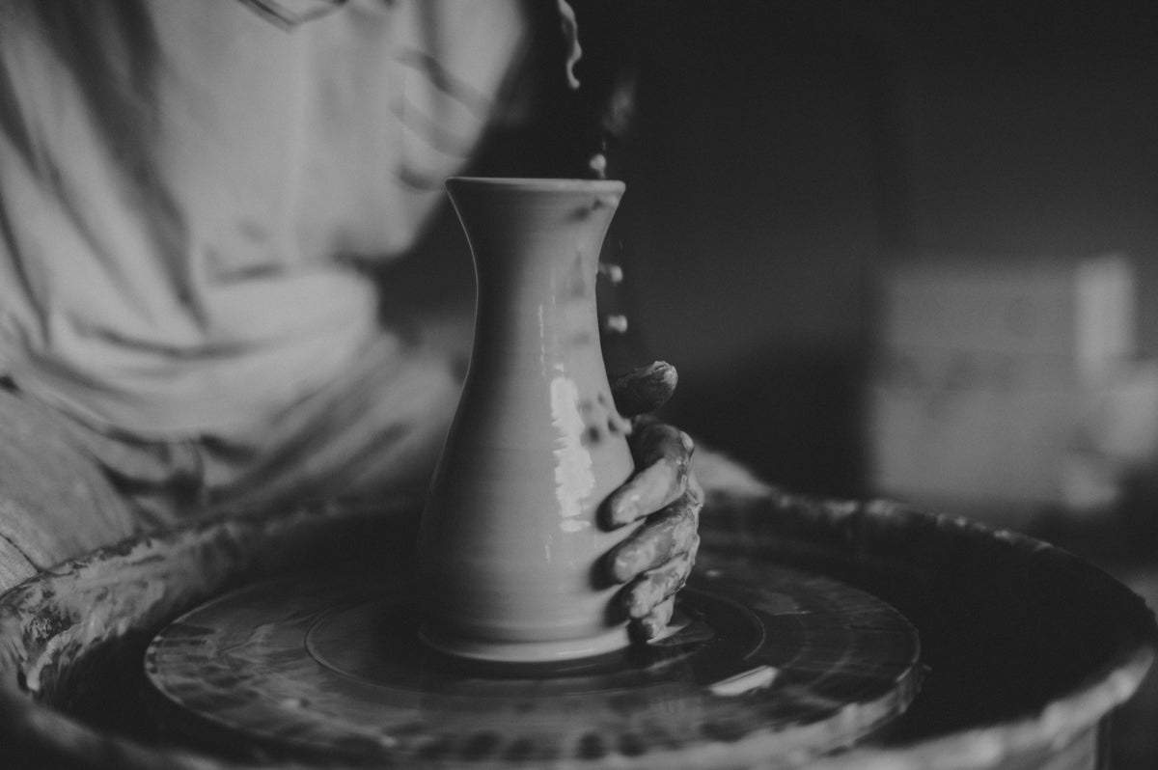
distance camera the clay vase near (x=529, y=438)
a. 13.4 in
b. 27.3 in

b.

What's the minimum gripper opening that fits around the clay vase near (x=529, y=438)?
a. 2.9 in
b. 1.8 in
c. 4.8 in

a.

